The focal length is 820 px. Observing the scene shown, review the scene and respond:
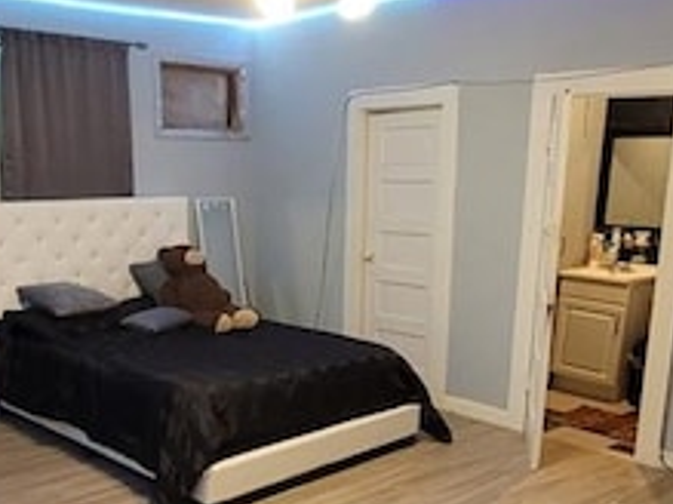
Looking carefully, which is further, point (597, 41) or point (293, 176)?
point (293, 176)

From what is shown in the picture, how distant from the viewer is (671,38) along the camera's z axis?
156 inches

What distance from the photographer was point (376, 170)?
17.2ft

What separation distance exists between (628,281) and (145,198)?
2.96m

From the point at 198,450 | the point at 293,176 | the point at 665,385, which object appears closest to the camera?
the point at 198,450

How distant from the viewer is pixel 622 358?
507 centimetres

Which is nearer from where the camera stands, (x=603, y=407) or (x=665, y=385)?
(x=665, y=385)

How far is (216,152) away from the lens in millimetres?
5634

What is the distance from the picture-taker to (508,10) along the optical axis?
4509 mm

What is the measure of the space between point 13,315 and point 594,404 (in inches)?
138

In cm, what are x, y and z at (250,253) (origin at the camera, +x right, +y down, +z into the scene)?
(-64, 3, 590)

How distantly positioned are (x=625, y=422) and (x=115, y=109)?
350cm

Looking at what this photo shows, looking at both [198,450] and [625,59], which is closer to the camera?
[198,450]

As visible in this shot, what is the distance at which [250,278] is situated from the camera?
19.4ft

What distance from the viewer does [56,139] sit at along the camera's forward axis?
4.68 meters

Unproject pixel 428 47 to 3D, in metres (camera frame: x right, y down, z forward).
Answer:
(0.48, -1.10, 4.86)

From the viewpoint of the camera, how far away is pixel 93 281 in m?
4.82

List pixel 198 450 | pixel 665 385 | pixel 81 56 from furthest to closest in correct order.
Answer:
pixel 81 56 → pixel 665 385 → pixel 198 450

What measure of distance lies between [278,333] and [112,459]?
44.9 inches

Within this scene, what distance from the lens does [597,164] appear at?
5695mm

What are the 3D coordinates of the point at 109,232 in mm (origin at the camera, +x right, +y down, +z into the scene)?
(-1388, -107, 4902)

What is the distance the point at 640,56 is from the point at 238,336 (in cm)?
232

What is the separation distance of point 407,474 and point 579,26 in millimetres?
2290
